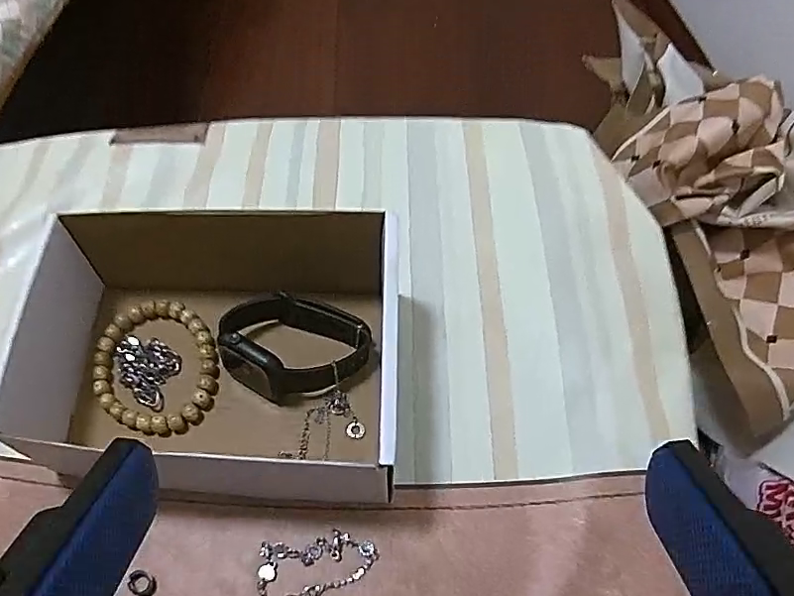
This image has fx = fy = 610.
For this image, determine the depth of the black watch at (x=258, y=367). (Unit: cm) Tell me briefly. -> The black watch at (x=258, y=367) sits 28.0 centimetres from the camera.
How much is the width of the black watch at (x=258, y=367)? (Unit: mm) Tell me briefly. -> The black watch at (x=258, y=367) measures 76 millimetres across.
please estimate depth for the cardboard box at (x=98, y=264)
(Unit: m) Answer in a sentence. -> The cardboard box at (x=98, y=264) appears at a camera distance of 0.316 metres.
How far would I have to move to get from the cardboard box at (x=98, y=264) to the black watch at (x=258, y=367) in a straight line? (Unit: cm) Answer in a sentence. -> The segment joining the cardboard box at (x=98, y=264) and the black watch at (x=258, y=367) has a length of 12.0 centimetres.
